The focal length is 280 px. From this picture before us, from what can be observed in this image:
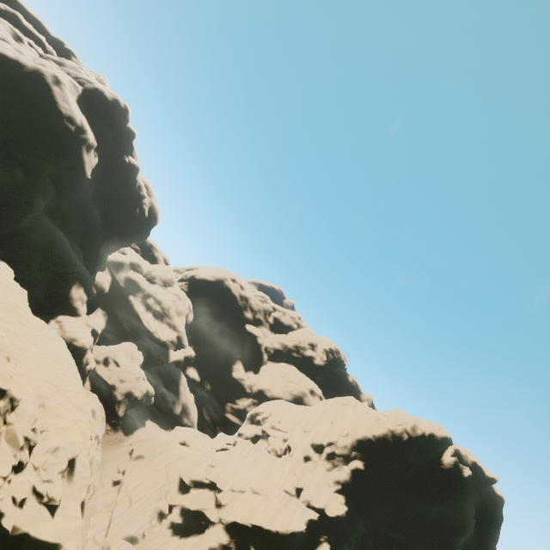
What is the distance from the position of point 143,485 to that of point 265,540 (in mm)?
18243

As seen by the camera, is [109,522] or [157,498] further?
[157,498]

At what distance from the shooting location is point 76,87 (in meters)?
41.4

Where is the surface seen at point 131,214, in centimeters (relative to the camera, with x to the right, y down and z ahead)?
(-3113, -1310, 5947)

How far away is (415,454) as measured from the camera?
138 feet

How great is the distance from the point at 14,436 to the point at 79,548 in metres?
10.5

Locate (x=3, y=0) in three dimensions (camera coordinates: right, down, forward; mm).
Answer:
(-47448, -48050, 48125)

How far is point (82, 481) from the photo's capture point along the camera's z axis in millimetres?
22797

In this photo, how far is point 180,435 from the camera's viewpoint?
56.3 m

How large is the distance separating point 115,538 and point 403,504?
3789cm

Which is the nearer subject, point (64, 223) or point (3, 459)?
point (3, 459)

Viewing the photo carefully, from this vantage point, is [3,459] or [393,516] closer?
[3,459]

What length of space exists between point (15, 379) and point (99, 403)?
25.9 metres

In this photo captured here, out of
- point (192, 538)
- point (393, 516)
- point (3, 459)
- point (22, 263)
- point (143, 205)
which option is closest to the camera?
point (3, 459)

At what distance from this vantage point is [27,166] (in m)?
35.9

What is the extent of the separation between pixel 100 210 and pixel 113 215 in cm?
257

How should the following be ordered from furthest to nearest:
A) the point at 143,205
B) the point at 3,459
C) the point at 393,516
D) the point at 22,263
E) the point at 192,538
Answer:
the point at 143,205 > the point at 393,516 > the point at 22,263 > the point at 192,538 > the point at 3,459

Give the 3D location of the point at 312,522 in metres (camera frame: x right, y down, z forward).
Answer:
(4.82, 31.84, 35.44)

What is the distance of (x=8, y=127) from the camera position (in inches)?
1273

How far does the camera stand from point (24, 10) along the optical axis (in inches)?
1955

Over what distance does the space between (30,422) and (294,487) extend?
1425 inches

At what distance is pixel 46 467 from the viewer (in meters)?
19.1

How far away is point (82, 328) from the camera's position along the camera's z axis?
128 feet
